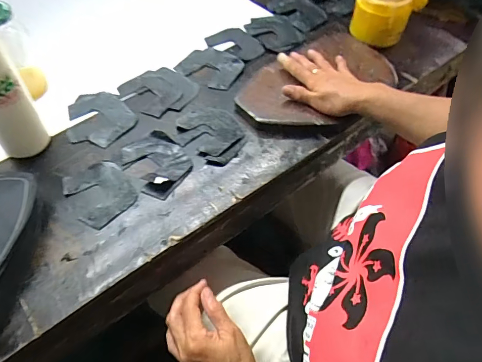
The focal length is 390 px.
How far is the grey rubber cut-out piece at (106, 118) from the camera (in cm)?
60.7
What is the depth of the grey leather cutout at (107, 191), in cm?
52.6
